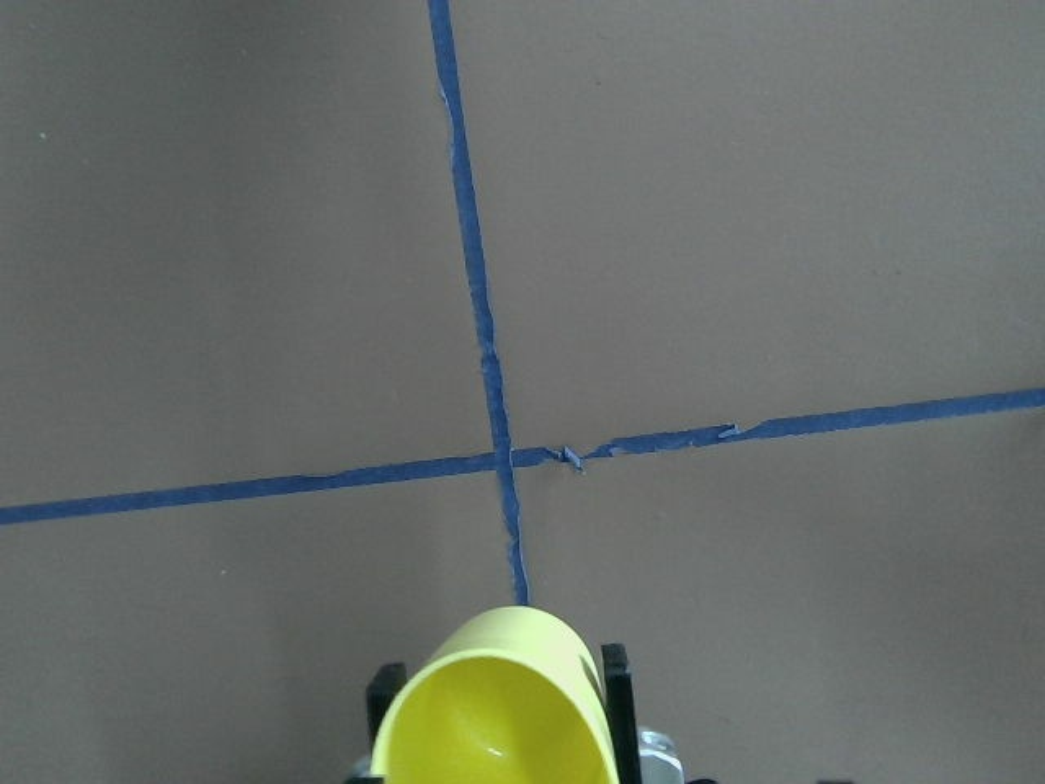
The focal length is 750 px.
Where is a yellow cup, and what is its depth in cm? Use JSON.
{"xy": [502, 709], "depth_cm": 22.5}
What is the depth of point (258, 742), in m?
0.441
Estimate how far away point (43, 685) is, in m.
0.440
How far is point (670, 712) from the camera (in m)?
0.430
